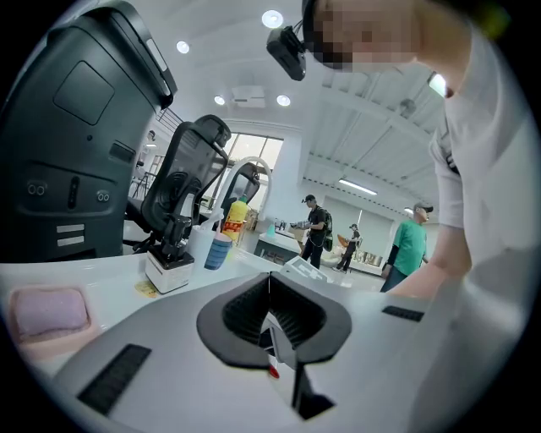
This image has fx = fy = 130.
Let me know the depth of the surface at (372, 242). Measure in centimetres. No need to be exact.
It's about 415 centimetres away.
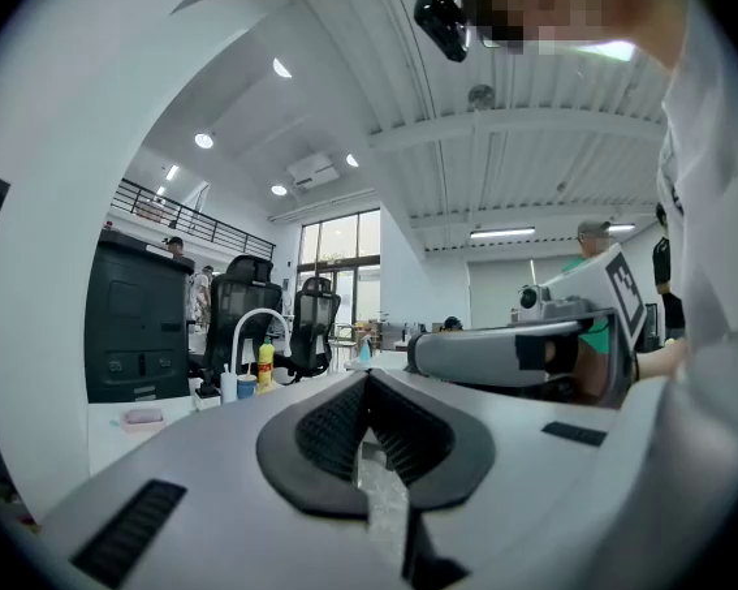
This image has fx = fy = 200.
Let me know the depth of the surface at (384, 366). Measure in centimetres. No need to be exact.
It's about 128 centimetres away.
